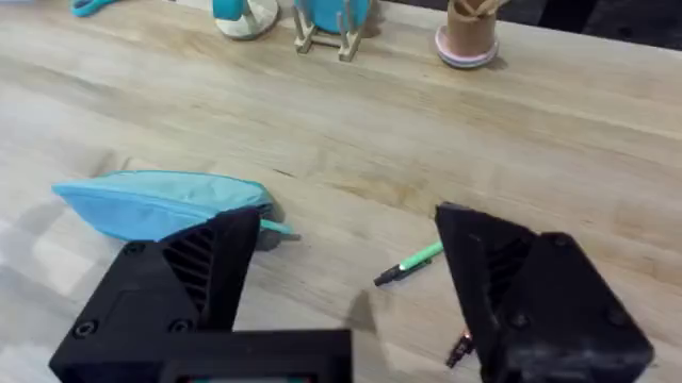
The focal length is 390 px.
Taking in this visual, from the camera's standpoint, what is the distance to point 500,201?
1.413 feet

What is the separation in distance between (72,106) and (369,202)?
0.473 meters

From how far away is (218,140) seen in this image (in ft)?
1.696

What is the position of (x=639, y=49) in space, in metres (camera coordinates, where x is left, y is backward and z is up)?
(-0.373, -0.492, 0.173)

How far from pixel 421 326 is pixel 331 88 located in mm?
321

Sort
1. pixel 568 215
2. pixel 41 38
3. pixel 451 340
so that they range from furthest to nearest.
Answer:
1. pixel 41 38
2. pixel 568 215
3. pixel 451 340

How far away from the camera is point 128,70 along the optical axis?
59.7cm

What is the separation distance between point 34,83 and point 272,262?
1.672 feet

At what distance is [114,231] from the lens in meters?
0.447

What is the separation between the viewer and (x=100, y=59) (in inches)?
24.29

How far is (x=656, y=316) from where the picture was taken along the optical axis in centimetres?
36.3

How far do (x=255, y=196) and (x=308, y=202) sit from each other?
2.91 inches

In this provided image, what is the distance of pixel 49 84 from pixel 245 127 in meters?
0.349

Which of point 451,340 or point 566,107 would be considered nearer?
point 451,340

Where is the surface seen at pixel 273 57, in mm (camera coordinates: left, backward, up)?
(106, -568, 187)

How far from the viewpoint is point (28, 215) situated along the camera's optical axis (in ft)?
1.658

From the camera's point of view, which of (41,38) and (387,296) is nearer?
(387,296)

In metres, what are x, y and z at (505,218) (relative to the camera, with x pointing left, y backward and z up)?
(-0.174, -0.423, -0.036)

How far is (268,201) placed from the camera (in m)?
0.425

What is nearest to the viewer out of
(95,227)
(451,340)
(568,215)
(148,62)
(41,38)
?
(451,340)

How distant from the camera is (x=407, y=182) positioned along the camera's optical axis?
45.5cm

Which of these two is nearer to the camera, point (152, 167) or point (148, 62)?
point (152, 167)

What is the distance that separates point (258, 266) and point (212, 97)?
0.261 metres
